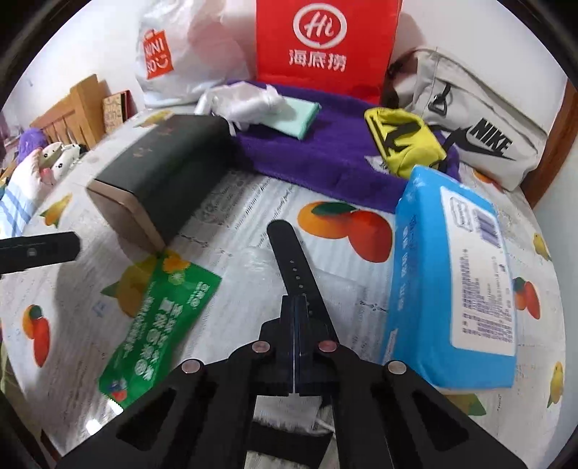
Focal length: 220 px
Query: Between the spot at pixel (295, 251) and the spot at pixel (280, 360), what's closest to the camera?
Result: spot at pixel (280, 360)
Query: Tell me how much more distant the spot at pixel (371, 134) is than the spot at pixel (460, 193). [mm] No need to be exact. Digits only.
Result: 88
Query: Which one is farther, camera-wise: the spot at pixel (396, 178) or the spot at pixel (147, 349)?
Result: spot at pixel (396, 178)
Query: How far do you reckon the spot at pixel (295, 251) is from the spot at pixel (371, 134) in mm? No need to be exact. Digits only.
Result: 171
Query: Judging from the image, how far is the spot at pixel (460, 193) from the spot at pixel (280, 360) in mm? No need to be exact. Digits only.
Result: 167
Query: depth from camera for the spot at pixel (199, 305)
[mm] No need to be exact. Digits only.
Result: 135
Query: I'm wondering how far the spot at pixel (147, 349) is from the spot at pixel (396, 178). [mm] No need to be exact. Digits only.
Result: 232
